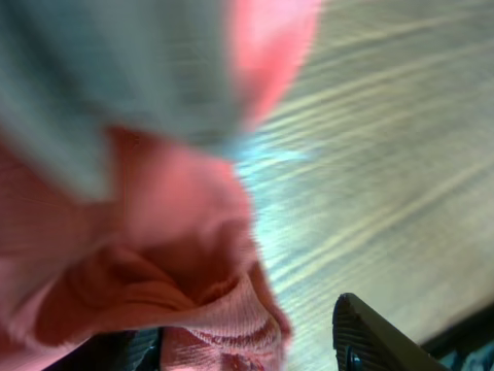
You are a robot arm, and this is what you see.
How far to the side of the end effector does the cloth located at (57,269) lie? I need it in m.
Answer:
Should be 0.071 m left.
